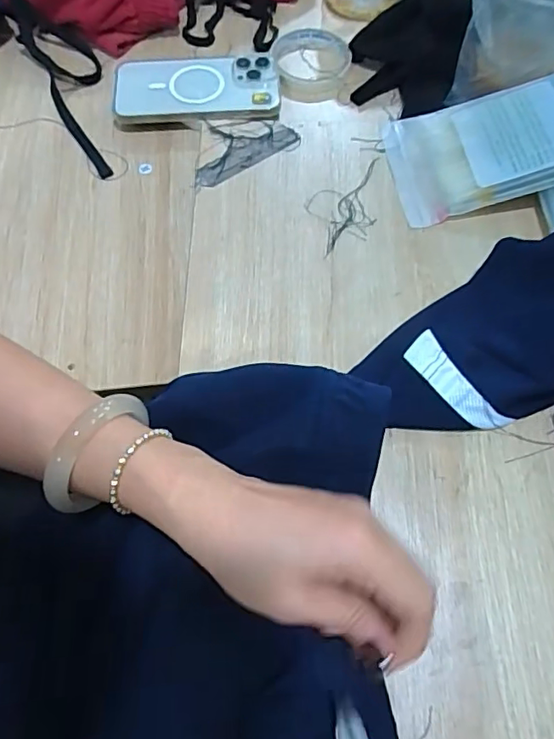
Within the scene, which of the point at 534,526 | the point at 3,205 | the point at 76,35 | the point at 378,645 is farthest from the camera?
the point at 76,35

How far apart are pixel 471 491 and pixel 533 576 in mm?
59

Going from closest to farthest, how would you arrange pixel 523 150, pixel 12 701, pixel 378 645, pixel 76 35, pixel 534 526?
1. pixel 378 645
2. pixel 12 701
3. pixel 534 526
4. pixel 523 150
5. pixel 76 35

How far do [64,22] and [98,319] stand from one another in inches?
13.75

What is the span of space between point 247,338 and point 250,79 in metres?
0.301

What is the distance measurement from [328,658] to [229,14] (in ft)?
2.128

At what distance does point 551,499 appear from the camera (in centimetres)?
34.5

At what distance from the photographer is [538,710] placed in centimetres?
30.3

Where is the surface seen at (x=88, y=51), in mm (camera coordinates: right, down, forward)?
(-202, -344, 585)

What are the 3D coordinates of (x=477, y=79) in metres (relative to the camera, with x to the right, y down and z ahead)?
(0.186, -0.267, 0.486)

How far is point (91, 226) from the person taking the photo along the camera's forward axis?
50.0 centimetres

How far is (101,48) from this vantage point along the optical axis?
581 millimetres

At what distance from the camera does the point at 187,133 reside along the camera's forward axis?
0.536 metres

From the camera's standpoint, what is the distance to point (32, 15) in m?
0.579

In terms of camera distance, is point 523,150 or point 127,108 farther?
point 127,108

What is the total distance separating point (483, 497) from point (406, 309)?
0.142m

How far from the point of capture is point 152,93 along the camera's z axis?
0.534 metres

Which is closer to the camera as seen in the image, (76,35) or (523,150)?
(523,150)

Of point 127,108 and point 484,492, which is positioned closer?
point 484,492

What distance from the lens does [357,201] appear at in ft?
1.465

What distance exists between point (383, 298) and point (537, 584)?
8.50 inches

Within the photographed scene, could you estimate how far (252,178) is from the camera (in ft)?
1.503

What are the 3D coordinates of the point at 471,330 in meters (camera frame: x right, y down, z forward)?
(0.136, -0.028, 0.374)
